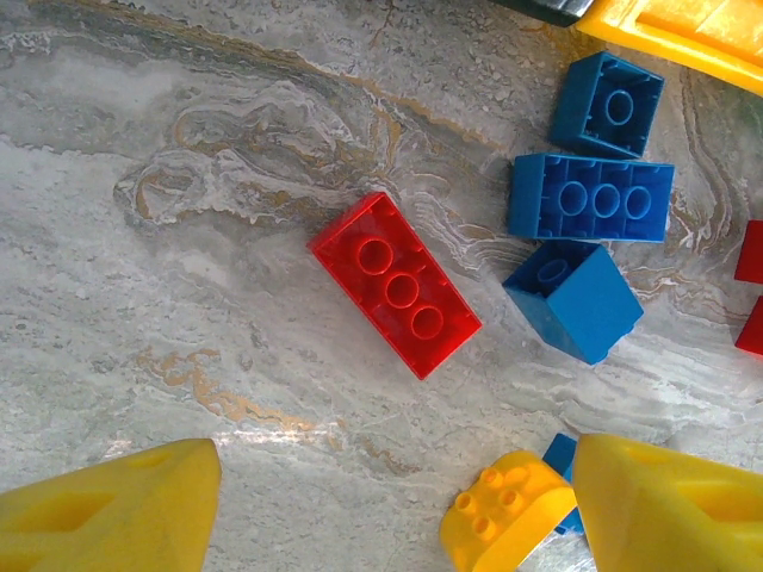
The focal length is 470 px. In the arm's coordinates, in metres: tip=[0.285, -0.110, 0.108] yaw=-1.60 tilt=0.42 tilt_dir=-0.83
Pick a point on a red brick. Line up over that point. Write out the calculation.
Red brick: at (396, 285)
Going straight down, the gripper lands at: (318, 339)
Gap right in the picture ≈ 0.025 m
Gap up in the picture ≈ 0.023 m
Picture right, in the arm's axes = (cos(yaw), sin(yaw)) = (cos(-1.60), sin(-1.60)) = (-0.029, -1.000)
Picture up, in the arm's axes = (-sin(yaw), cos(yaw)) = (1.000, -0.029)
Move = gap right × picture right + gap up × picture up = 0.025 × (-0.029, -1.000) + 0.023 × (1.000, -0.029) = (0.022, -0.026) m
Goal = tip + move = (0.285, -0.110) + (0.022, -0.026) = (0.307, -0.136) m
Distance to move = √(0.022² + (-0.026)²) = 0.034 m
Lined up to begin with (within 0.02 m)? 0.034 ≥ 0.02, so no
